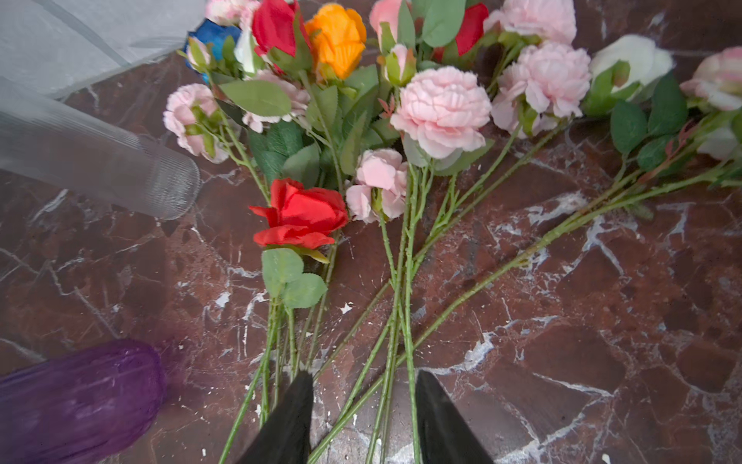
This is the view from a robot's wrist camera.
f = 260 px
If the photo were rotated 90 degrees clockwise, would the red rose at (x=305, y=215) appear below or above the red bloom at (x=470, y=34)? above
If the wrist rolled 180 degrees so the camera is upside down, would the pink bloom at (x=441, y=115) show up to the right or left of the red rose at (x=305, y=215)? left
